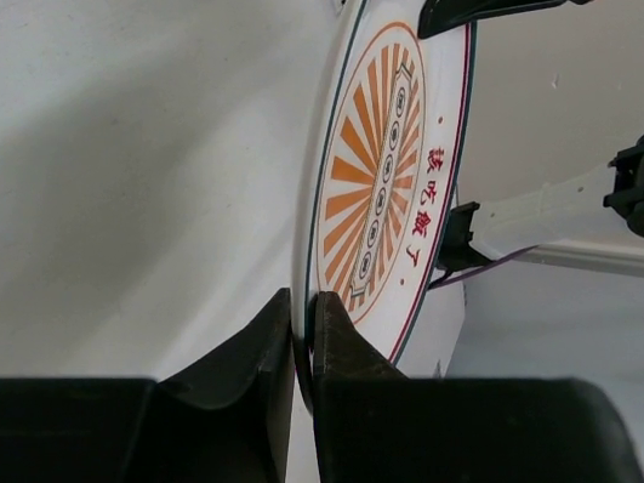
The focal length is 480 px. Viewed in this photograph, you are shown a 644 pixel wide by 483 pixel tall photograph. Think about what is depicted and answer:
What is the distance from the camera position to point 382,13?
0.148m

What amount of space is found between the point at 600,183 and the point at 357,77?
0.434 metres

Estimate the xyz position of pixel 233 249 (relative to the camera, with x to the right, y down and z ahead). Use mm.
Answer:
(-75, 7, 406)

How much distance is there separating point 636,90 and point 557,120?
0.121 m

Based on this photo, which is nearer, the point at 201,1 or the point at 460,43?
the point at 460,43

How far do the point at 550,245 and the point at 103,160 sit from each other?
888mm

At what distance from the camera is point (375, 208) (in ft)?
0.616

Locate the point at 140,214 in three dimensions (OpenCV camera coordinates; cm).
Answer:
(-12.1, -1.8, 31.8)

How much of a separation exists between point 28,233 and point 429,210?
0.699ft

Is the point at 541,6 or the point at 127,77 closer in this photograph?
the point at 541,6

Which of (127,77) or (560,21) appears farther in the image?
(560,21)

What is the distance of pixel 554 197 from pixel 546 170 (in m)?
0.395

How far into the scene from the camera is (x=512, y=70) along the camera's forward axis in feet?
2.600

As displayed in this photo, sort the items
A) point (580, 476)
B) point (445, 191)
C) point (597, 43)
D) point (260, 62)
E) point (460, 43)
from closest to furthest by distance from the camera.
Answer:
point (580, 476) < point (460, 43) < point (445, 191) < point (260, 62) < point (597, 43)

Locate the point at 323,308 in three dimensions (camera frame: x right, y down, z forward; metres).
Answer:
(0.000, 0.017, 0.123)

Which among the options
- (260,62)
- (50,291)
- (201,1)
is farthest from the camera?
(260,62)

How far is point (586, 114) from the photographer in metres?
0.784

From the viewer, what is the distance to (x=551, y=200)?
0.534 m

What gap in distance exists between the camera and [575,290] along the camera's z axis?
106.8 centimetres

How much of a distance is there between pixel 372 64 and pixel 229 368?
0.111 metres

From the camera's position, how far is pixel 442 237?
25.5cm

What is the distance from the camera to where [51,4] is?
0.827ft

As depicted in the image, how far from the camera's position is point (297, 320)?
0.409 ft
